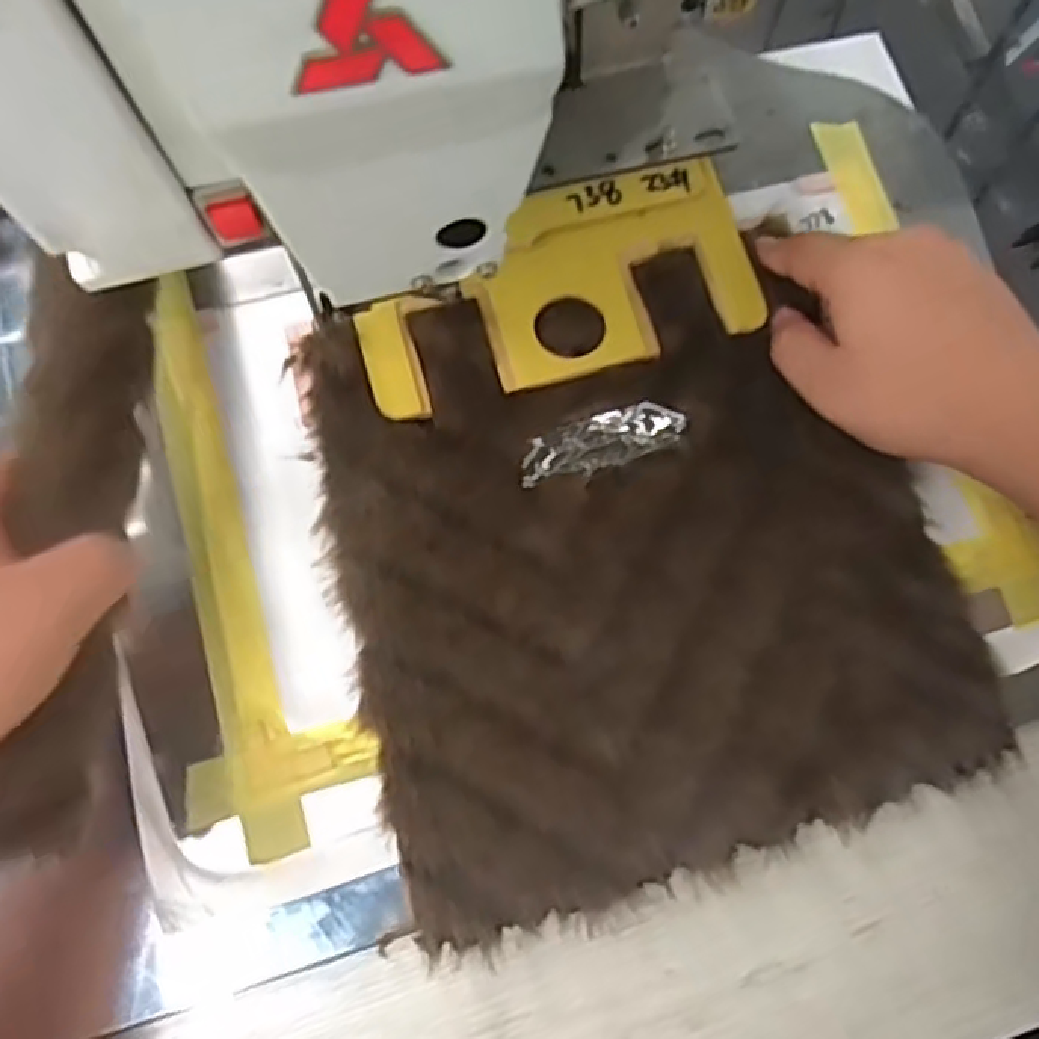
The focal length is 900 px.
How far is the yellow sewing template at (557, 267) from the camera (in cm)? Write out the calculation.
Edge pixels: (359, 338), (741, 236)
Real span: about 18.2 cm
Apparent span = sqrt((741 - 359)^2 + (338 - 236)^2) = 395 px
Depth = focal length * real span / apparent span = 900 * 18.2 / 395 = 41.5 cm
